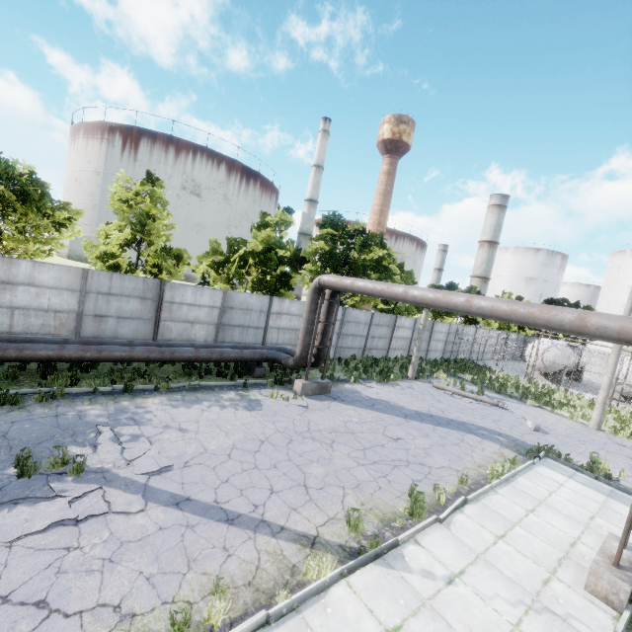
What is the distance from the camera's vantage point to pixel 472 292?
38531 millimetres

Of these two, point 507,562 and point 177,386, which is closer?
point 507,562

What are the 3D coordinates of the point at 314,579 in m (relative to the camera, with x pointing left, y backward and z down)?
(0.02, -5.29, 4.41)

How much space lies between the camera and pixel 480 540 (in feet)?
22.9

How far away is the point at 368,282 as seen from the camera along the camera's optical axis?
1132cm

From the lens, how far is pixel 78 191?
234ft

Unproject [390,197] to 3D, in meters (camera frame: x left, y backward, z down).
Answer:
(-16.24, -68.81, -25.91)

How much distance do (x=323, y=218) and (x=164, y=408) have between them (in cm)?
1707

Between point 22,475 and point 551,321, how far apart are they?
37.5ft

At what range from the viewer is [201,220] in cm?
7362

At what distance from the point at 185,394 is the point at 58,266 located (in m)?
7.03

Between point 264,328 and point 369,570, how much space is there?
13767 millimetres

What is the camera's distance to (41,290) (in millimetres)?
12016

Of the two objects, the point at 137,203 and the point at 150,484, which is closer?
the point at 150,484

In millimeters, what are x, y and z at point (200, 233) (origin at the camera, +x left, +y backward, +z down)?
(26963, -74062, -19326)

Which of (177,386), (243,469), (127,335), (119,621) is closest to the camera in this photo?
(119,621)

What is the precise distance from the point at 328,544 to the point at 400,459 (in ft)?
14.8

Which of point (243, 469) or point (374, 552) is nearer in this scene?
point (374, 552)

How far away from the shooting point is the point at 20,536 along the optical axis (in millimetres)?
5027

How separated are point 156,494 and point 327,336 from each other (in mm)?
9414

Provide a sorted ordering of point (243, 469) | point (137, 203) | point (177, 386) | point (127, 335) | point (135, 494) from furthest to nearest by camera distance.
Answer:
point (137, 203) > point (127, 335) > point (177, 386) > point (243, 469) > point (135, 494)

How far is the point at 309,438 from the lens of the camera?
33.1ft

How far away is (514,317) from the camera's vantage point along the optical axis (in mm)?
7582
